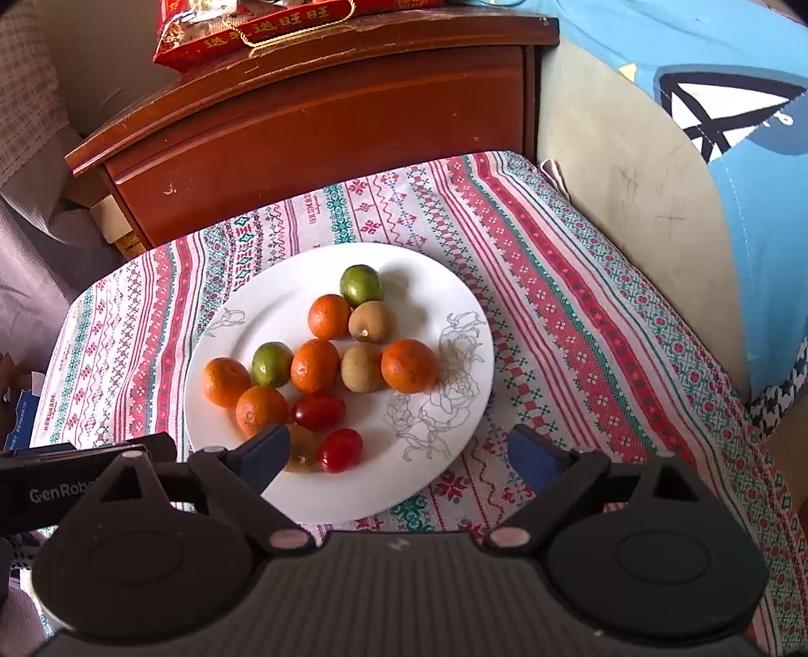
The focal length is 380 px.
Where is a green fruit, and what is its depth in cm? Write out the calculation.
Location: (360, 283)
Endpoints: (340, 290), (380, 279)
Span in the image = √((380 - 340)² + (290 - 279)²) = 41 px
Actual span ≈ 2.7 cm
Distance = focal length · actual span / span in the image = 380 · 2.7 / 41 = 25.0 cm
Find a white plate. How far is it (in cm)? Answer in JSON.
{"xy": [413, 436], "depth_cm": 19.6}
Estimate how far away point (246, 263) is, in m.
0.31
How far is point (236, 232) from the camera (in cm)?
33.4
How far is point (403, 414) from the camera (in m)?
0.21
